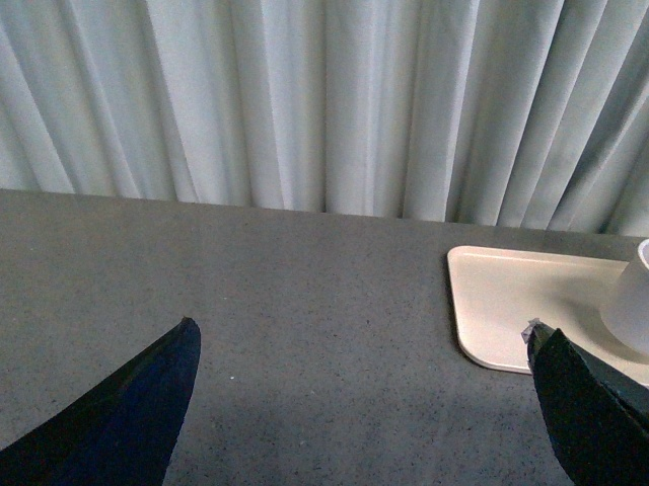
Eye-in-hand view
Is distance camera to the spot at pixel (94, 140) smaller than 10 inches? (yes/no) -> no
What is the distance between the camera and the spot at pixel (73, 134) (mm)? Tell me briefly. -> The depth of the spot at pixel (73, 134) is 694 millimeters.
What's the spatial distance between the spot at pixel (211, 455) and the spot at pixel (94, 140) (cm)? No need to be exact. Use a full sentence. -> Measured point to point, the spot at pixel (211, 455) and the spot at pixel (94, 140) are 60 centimeters apart.
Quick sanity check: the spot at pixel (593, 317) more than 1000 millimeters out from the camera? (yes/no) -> no
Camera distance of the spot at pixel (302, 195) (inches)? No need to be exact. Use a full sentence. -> Relative to the camera, the spot at pixel (302, 195) sits at a depth of 28 inches.
